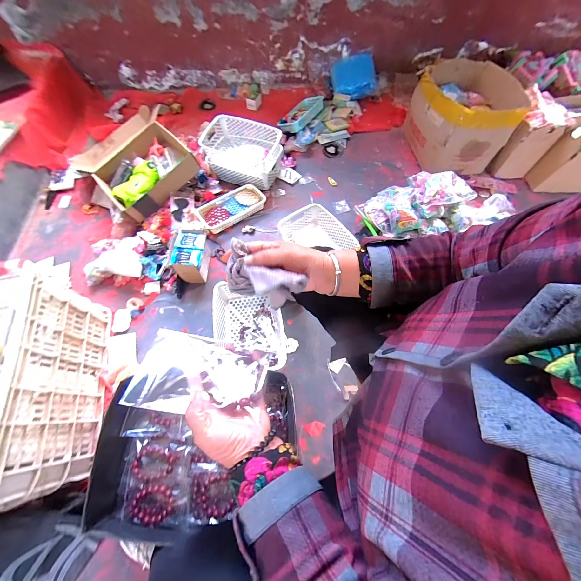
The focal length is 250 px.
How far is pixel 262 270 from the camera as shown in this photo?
0.324 meters

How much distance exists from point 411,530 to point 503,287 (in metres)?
0.185

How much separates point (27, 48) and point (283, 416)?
6.851ft

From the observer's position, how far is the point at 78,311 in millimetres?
718

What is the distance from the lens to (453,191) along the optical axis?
0.844m

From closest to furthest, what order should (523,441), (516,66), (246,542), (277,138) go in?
1. (523,441)
2. (246,542)
3. (277,138)
4. (516,66)

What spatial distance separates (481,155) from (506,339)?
129.0cm

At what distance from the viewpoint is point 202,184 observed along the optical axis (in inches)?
42.36

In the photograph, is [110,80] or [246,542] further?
[110,80]

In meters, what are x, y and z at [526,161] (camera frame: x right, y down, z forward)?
(1.017, -0.556, 1.094)

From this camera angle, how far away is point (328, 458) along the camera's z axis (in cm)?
68.0

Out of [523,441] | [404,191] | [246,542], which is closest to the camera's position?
[523,441]

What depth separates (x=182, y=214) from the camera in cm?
97.4

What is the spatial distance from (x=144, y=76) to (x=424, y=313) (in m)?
1.913

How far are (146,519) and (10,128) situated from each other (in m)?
1.477

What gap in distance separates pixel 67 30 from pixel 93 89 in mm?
226

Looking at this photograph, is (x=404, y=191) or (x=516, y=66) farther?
(x=516, y=66)

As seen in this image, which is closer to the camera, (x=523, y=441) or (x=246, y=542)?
(x=523, y=441)

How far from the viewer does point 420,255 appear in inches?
13.77

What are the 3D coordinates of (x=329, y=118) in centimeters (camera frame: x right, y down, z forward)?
(19.9, -88.6, 130.7)

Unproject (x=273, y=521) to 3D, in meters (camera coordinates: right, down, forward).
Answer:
(-0.017, 0.225, 0.247)

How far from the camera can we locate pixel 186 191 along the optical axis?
102.7cm

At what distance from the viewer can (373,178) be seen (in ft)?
3.824
